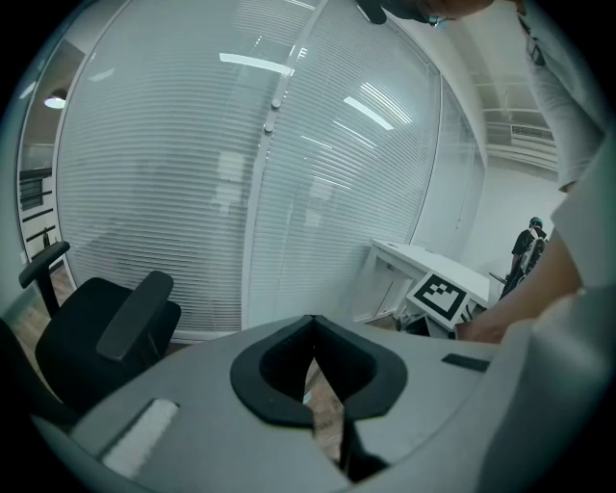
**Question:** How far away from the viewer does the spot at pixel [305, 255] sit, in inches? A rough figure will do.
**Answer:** 26 inches

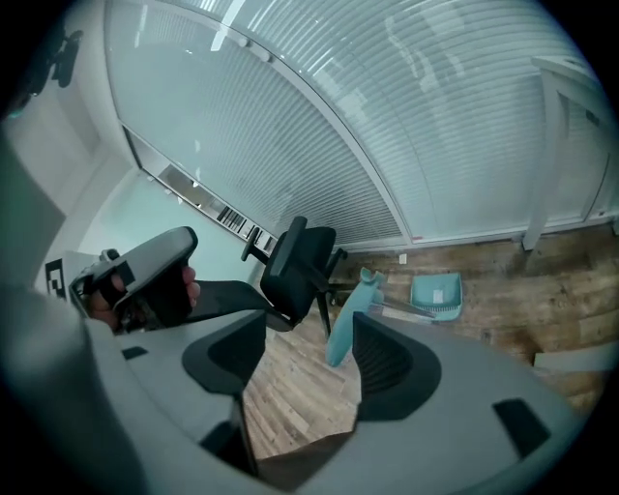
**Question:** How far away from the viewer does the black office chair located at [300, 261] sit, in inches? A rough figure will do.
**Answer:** 21 inches

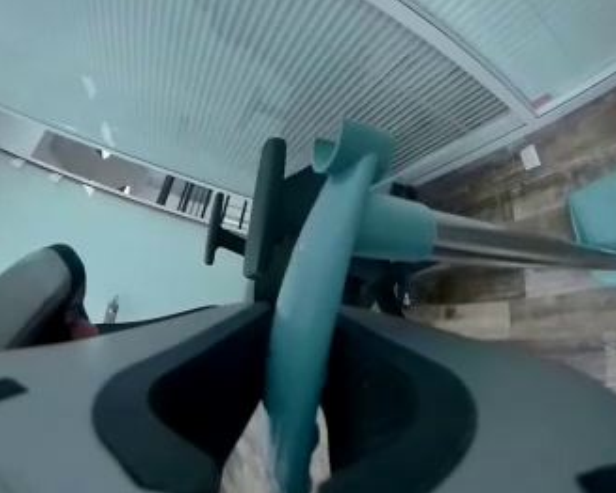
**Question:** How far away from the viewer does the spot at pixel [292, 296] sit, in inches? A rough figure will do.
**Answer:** 4 inches

